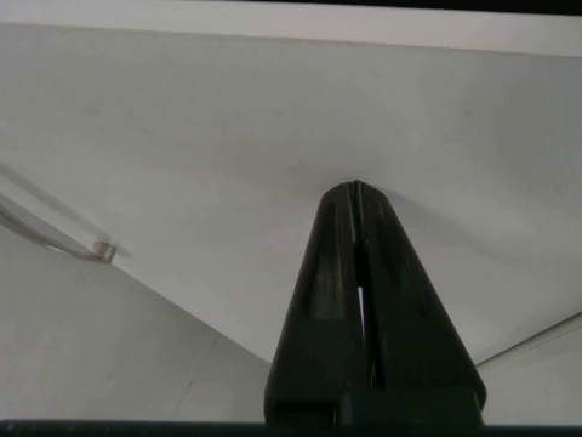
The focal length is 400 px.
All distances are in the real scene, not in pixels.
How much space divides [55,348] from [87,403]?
176mm

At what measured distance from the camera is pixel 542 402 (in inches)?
30.42

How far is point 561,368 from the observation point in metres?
0.79

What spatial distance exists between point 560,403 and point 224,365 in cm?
72.8

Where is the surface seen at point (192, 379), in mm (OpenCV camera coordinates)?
(-226, 373, 938)

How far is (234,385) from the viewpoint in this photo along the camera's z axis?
91.2 centimetres

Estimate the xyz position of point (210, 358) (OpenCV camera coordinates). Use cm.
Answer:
(-18.7, 33.0, 95.0)

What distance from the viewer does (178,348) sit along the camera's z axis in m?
0.97

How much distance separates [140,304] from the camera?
1.05 m

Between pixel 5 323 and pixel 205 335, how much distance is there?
0.56 m

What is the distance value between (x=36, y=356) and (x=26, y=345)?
4.7 cm

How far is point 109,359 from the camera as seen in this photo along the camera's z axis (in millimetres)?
998

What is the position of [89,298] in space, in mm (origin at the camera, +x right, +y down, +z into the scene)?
(-528, 210, 1089)

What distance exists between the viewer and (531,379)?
2.616ft

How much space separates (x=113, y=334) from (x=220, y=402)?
13.16 inches

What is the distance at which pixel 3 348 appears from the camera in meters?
1.07

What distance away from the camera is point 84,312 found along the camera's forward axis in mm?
1071
